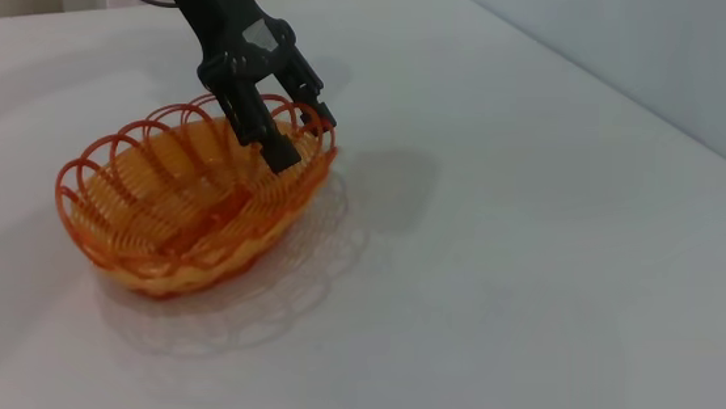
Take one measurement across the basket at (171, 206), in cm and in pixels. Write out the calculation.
Real span ~ 14.7 cm
Edge pixels: (82, 250), (323, 130)
Span in pixels = sqrt((323 - 82)**2 + (250 - 130)**2) = 269 px
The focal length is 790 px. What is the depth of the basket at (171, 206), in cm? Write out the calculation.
Distance = focal length * real span / span in pixels = 790 * 14.7 / 269 = 43.2 cm
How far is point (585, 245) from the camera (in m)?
0.444
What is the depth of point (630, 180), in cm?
50.9
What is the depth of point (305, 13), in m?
0.771
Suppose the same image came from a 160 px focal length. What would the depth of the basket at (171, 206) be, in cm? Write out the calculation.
Distance = focal length * real span / span in pixels = 160 * 14.7 / 269 = 8.7 cm
